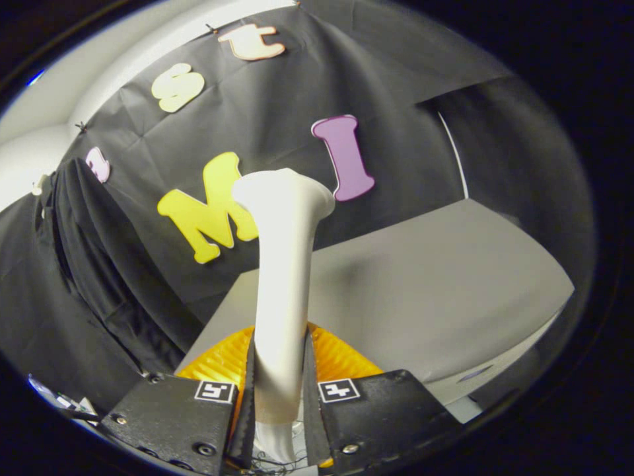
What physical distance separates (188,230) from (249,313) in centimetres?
49.9

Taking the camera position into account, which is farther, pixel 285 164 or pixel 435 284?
pixel 285 164

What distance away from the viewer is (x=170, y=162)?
544 mm

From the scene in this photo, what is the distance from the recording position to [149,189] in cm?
57.3

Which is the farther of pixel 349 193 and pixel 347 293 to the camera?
pixel 349 193

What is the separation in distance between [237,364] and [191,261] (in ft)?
2.433

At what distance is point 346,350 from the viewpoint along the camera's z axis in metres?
0.099

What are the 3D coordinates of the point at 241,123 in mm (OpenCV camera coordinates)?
(-204, -386, 508)

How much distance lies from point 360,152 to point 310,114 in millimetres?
189

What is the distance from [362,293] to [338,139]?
49.1 centimetres

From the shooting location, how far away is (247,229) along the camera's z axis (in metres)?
0.642

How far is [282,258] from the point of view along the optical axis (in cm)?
13.1

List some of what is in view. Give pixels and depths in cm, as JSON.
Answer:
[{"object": "white garment steamer", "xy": [282, 264], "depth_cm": 12.9}]

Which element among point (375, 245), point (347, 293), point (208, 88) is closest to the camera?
point (347, 293)

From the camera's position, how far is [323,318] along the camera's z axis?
0.754 ft

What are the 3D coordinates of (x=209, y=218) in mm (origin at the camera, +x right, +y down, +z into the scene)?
(-344, -75, 625)

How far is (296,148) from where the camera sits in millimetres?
548

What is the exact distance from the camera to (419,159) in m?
0.547
